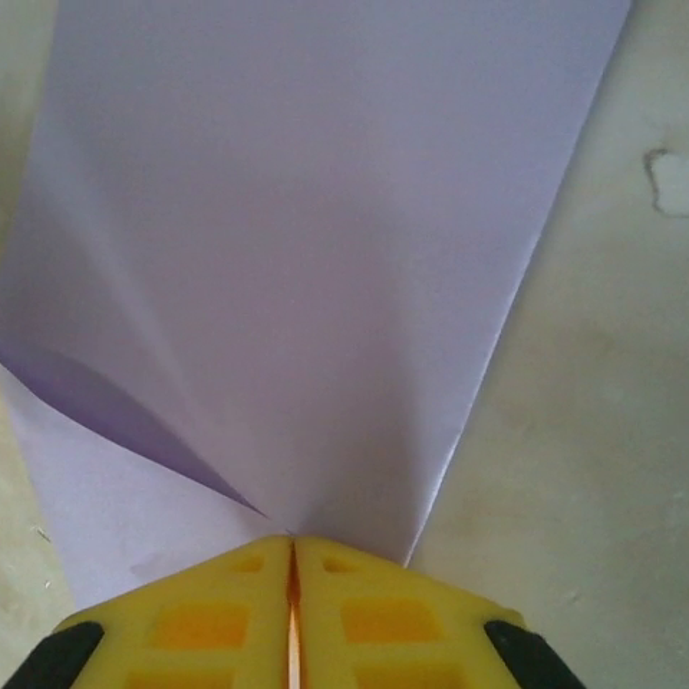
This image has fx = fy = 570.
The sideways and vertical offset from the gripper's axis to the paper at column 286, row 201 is 0.1 inches left and 2.2 inches up.
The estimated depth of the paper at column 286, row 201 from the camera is 3.5 inches.
